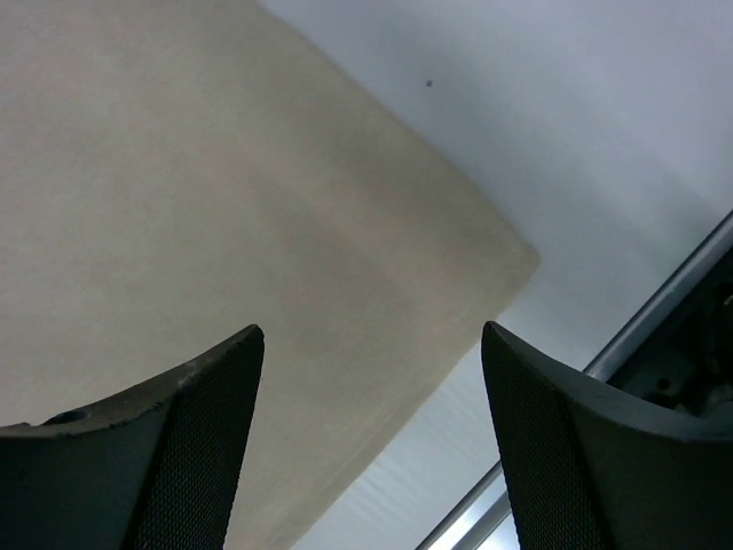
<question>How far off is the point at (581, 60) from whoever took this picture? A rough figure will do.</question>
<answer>Roughly 22 centimeters.</answer>
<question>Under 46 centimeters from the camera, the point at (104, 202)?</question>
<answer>Yep.</answer>
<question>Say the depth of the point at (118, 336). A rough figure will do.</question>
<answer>Roughly 22 centimeters.</answer>
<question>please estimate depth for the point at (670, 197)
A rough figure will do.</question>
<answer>Roughly 22 centimeters.</answer>
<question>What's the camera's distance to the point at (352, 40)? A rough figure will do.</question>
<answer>Roughly 21 centimeters.</answer>
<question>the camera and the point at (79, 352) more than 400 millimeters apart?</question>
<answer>Nope.</answer>
